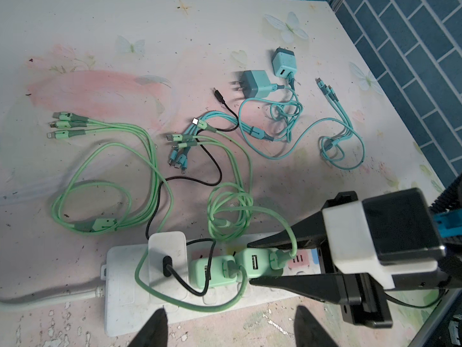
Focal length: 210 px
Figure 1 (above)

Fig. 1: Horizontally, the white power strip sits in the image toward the left.
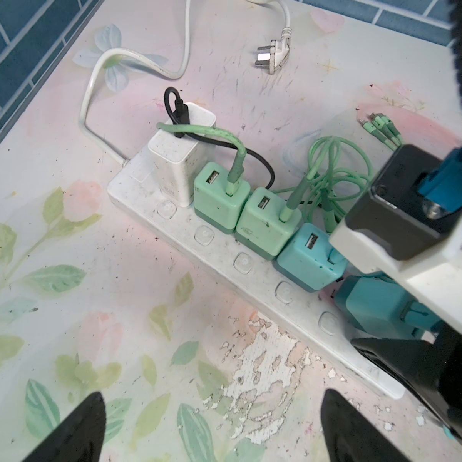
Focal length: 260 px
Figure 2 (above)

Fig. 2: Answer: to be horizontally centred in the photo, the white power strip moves left.
